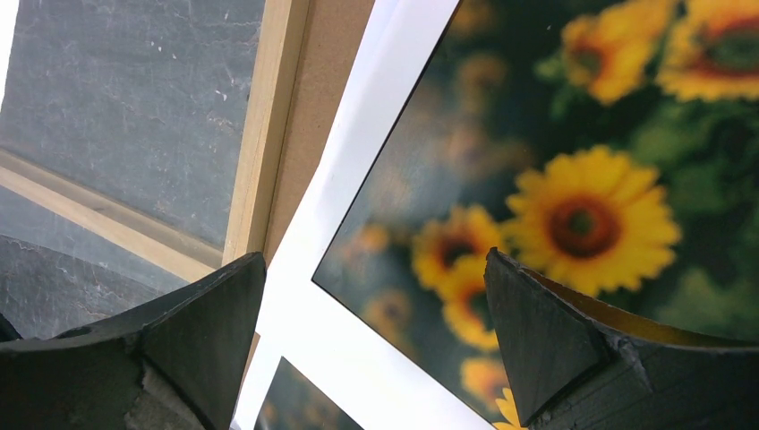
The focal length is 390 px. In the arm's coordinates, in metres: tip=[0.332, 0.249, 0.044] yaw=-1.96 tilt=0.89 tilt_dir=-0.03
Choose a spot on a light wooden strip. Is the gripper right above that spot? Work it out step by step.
Light wooden strip: pixel (174, 251)
Going straight down, the gripper lands at: (402, 247)
Offset right in the picture ~ -0.138 m
Offset up in the picture ~ -0.010 m
Picture right, in the arm's axes = (cos(yaw), sin(yaw)) = (cos(-1.96), sin(-1.96)) = (-0.379, -0.925)
Picture up, in the arm's axes = (-sin(yaw), cos(yaw)) = (0.925, -0.379)
Move = offset right * picture right + offset up * picture up = -0.138 * (-0.379, -0.925) + (-0.010) * (0.925, -0.379) = (0.043, 0.131) m
New position = tip + move = (0.332, 0.249) + (0.043, 0.131) = (0.375, 0.380) m
Distance to move = sqrt(0.043**2 + 0.131**2) = 0.138 m
Lined up (within 0.02 m)? 0.138 >= 0.02, so no
